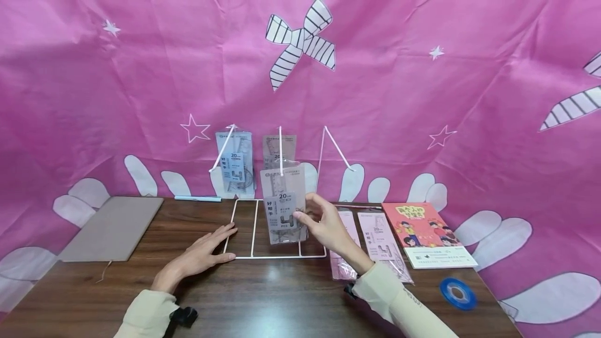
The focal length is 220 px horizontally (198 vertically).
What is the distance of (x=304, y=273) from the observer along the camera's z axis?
50.5 cm

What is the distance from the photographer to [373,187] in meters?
0.681

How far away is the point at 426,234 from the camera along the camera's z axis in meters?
0.614

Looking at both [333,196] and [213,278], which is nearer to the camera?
[213,278]

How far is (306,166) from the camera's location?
2.019 ft

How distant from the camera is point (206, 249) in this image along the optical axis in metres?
0.481

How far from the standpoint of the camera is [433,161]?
2.028 ft

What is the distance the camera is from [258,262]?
1.700 feet

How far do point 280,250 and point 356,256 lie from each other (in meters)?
0.225

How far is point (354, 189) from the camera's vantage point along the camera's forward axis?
688mm

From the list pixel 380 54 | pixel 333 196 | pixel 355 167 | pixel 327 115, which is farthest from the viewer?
pixel 333 196

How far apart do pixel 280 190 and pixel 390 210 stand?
0.431m

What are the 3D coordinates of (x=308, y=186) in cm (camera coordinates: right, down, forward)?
(3.9, 5.7, 66.2)

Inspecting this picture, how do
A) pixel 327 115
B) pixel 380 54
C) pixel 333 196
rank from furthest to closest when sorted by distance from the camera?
pixel 333 196, pixel 327 115, pixel 380 54

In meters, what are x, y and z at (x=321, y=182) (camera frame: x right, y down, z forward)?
(0.079, 0.045, 0.662)

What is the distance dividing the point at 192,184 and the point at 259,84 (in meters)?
0.388

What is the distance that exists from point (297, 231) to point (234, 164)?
0.806 ft

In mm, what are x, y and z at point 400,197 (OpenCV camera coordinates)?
(350, 106, 723)

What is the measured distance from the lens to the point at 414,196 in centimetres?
71.8

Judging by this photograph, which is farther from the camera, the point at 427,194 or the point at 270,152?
the point at 427,194

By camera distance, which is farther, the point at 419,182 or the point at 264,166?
the point at 419,182

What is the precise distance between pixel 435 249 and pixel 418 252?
5.6cm

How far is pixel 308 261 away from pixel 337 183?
0.265 meters
